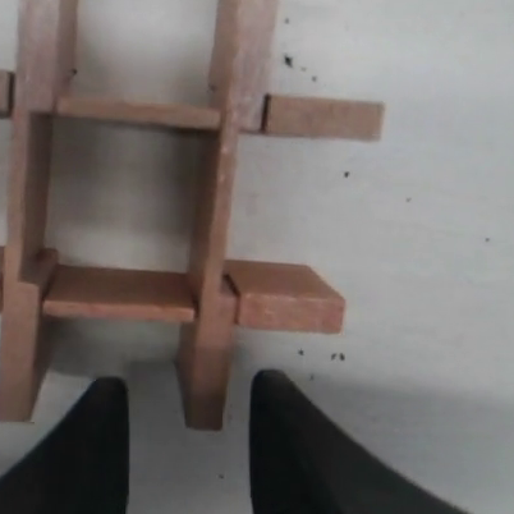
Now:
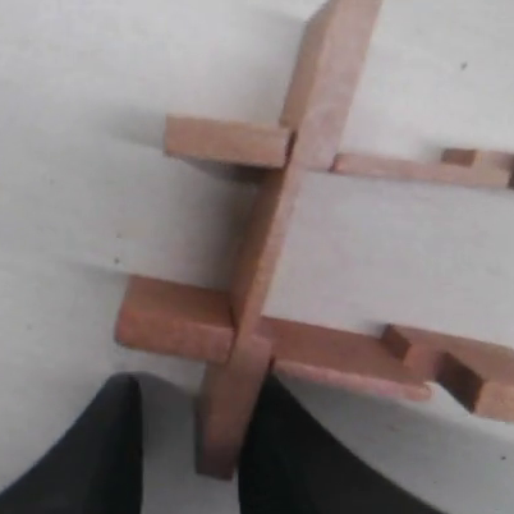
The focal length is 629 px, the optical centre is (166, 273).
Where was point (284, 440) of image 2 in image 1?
on the gripper
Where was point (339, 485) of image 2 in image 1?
on the gripper
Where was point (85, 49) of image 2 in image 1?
out of view
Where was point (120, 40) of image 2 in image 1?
out of view
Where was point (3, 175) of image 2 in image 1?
out of view
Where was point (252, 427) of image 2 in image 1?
on the gripper
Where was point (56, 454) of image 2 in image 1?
on the gripper
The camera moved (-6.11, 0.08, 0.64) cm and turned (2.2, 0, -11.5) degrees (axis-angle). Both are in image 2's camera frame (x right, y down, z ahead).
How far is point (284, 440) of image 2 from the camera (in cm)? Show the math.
Match in image 1: it moves with the camera, so can't triangulate
Depth ≈ 8.9 cm
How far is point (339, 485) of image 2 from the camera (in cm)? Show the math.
Match in image 1: it moves with the camera, so can't triangulate
Depth ≈ 7.6 cm
